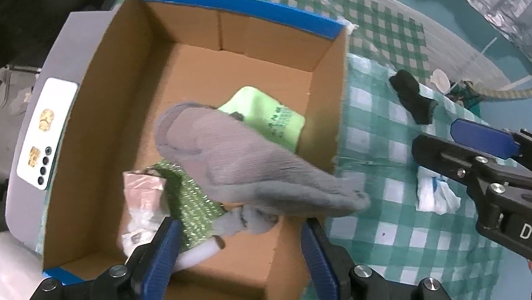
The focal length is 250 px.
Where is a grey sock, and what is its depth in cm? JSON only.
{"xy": [251, 219], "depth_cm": 25.6}
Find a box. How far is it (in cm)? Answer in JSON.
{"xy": [174, 44], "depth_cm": 31.4}
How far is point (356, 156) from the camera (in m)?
0.304
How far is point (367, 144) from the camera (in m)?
0.307
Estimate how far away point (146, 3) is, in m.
0.234
